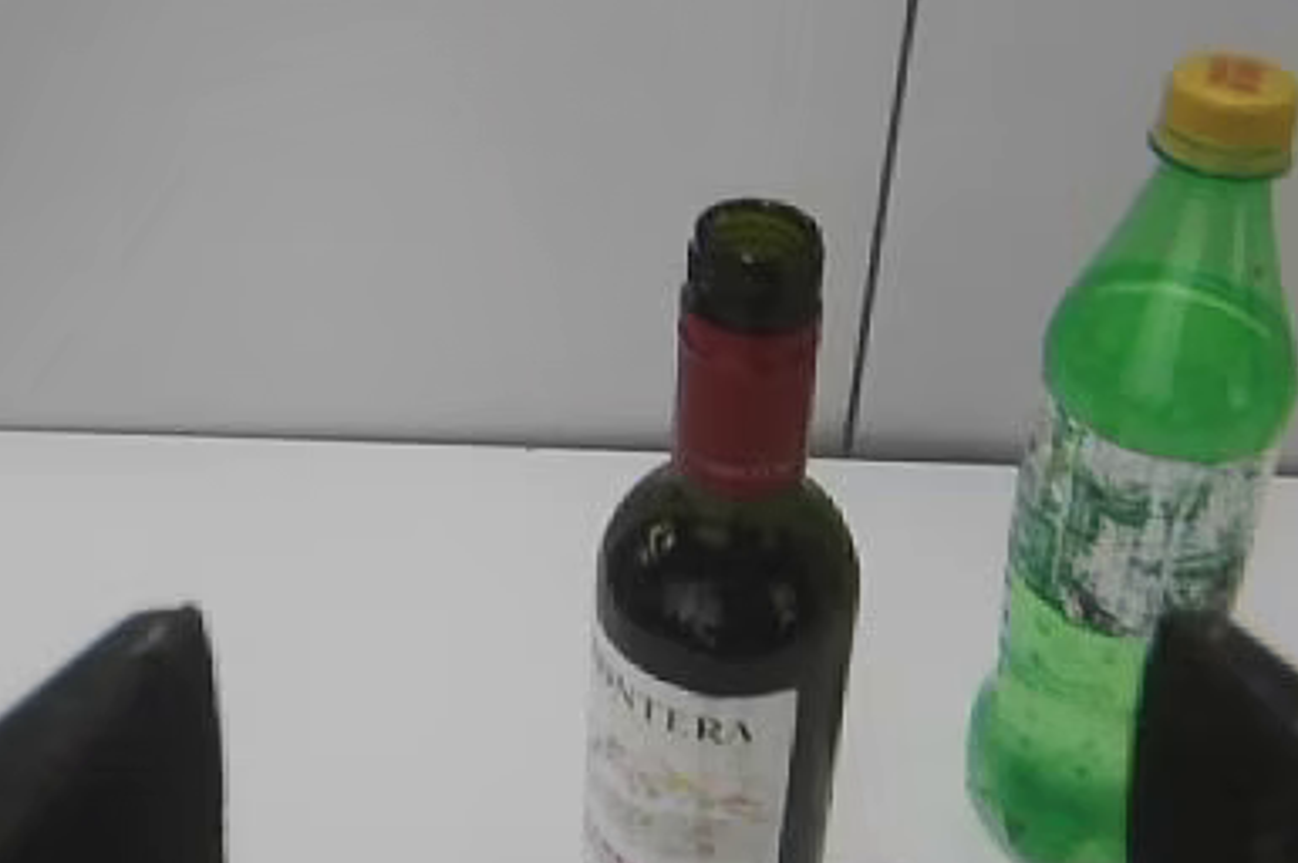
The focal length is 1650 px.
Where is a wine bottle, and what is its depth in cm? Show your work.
Position in the image: (726, 568)
Edges: (594, 627), (850, 643)
Apparent span = √((850 - 594)² + (643 - 627)²) = 256 px
Actual span ≈ 5.7 cm
Depth = focal length × actual span / apparent span = 1650 × 5.7 / 256 = 36.7 cm
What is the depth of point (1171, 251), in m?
0.411
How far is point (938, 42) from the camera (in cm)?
60.2
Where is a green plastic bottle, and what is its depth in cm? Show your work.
Position in the image: (1168, 342)
Edges: (1028, 441), (1263, 488)
Apparent span = √((1263 - 1028)² + (488 - 441)²) = 240 px
Actual span ≈ 5.9 cm
Depth = focal length × actual span / apparent span = 1650 × 5.9 / 240 = 40.6 cm
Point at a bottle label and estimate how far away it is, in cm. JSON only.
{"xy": [689, 770], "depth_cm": 37.0}
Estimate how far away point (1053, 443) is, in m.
0.433
